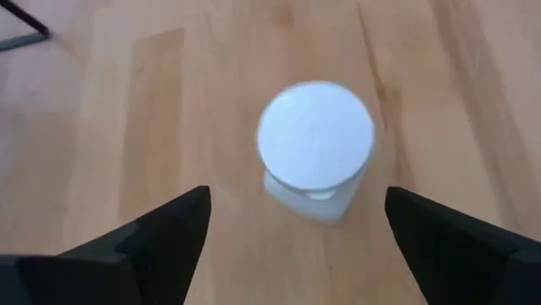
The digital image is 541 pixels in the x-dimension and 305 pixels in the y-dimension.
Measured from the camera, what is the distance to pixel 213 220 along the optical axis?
178 mm

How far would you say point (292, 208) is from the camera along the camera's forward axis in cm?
16.5

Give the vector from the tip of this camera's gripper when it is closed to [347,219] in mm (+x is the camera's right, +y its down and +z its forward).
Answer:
(33, 18, 50)

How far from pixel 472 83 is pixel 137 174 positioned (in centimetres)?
23.3

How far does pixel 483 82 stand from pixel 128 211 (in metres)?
0.248

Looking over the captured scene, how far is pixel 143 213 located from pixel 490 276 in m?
0.191

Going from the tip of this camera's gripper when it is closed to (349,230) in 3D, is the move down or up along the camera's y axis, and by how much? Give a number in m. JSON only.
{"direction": "down", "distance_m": 0.024}

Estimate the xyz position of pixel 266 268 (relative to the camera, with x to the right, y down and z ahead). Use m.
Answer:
(-0.004, 0.067, 0.162)

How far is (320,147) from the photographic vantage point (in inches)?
3.62

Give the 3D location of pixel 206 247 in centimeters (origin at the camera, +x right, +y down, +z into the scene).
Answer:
(-4.2, 5.9, 17.3)

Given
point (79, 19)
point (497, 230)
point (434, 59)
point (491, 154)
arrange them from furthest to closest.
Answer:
1. point (79, 19)
2. point (434, 59)
3. point (491, 154)
4. point (497, 230)

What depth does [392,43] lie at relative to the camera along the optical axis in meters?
0.187

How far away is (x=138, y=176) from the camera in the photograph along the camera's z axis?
0.201 m

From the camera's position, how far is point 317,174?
0.298ft

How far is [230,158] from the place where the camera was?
18.8 cm

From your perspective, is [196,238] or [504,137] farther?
[504,137]

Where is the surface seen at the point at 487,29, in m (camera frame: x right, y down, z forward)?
(0.139, -0.081, 0.175)

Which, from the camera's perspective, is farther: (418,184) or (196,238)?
(418,184)

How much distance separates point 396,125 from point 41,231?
0.266 m

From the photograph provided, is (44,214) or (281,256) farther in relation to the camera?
(44,214)

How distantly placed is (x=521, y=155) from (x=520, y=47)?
0.232 feet

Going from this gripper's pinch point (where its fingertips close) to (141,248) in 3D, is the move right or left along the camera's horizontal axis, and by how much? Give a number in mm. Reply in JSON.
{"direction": "left", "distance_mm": 40}

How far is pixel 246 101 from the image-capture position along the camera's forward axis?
7.85 inches

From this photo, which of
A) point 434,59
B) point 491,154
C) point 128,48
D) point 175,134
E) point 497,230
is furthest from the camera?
point 128,48

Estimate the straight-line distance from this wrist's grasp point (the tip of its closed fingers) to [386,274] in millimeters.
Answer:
78

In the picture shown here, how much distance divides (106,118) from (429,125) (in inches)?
9.48

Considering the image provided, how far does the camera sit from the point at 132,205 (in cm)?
19.5
